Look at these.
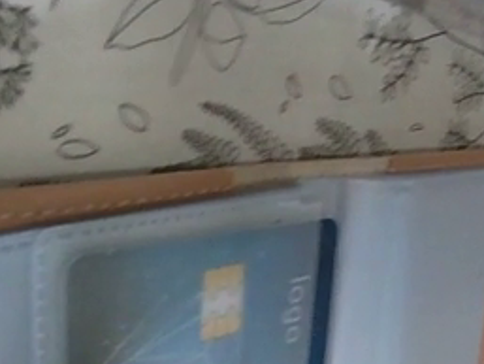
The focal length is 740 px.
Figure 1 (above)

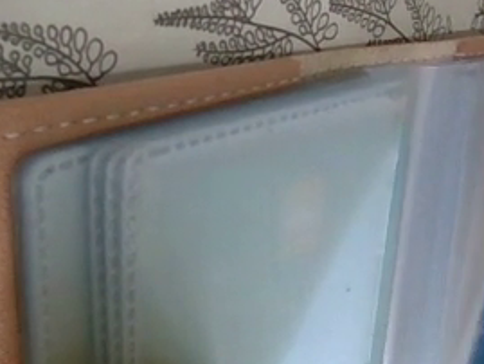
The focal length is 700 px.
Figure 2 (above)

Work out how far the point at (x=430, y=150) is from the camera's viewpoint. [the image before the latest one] Approx. 6.6 in.
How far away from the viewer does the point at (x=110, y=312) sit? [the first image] Approx. 3.7 in.
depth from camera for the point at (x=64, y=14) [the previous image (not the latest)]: Approx. 3.8 in.
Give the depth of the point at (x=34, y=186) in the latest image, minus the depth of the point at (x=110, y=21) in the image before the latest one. -1.4 in.
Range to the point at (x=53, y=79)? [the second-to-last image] Approx. 3.8 in.
